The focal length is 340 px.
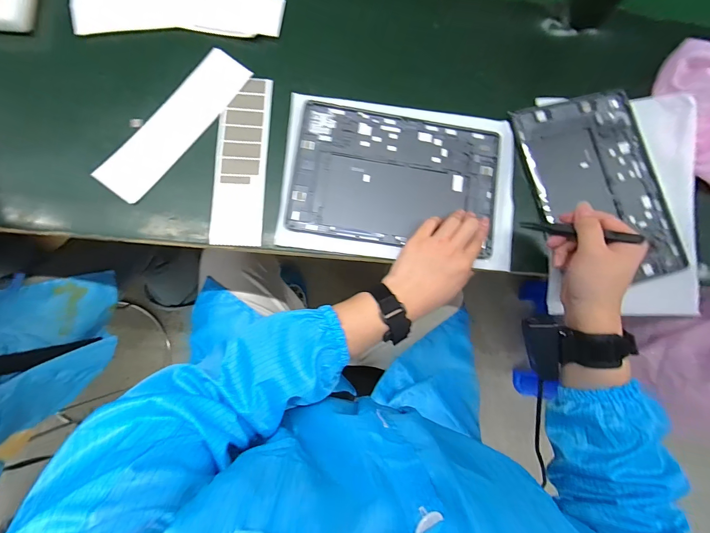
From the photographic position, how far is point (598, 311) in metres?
0.346

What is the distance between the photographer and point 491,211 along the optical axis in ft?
1.430

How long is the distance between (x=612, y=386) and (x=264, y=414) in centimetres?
35.1

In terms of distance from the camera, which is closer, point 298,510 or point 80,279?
point 298,510

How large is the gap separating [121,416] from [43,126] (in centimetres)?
37.4

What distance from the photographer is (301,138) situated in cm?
42.7

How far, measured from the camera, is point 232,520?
0.640ft

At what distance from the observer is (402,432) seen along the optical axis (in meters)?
0.306

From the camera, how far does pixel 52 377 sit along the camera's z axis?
1.769ft

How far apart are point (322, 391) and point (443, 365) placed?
262 mm

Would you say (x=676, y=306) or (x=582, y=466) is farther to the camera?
(x=676, y=306)

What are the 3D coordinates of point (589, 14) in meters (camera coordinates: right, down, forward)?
(0.324, -0.347, 0.472)

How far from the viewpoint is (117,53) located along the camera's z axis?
17.08 inches

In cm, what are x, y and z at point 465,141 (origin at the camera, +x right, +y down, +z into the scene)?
(14.5, -16.4, 44.8)

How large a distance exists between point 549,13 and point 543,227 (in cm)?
33.3

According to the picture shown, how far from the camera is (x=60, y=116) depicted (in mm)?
418

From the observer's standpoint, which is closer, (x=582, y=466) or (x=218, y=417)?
(x=218, y=417)

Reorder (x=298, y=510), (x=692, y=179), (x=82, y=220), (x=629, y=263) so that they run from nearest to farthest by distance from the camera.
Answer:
1. (x=298, y=510)
2. (x=629, y=263)
3. (x=82, y=220)
4. (x=692, y=179)

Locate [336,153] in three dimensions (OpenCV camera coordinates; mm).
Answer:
(-23, -142, 431)

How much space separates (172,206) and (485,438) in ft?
3.888

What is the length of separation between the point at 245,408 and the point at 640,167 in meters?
0.577

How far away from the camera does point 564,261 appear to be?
384 millimetres

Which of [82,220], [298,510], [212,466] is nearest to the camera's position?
[298,510]
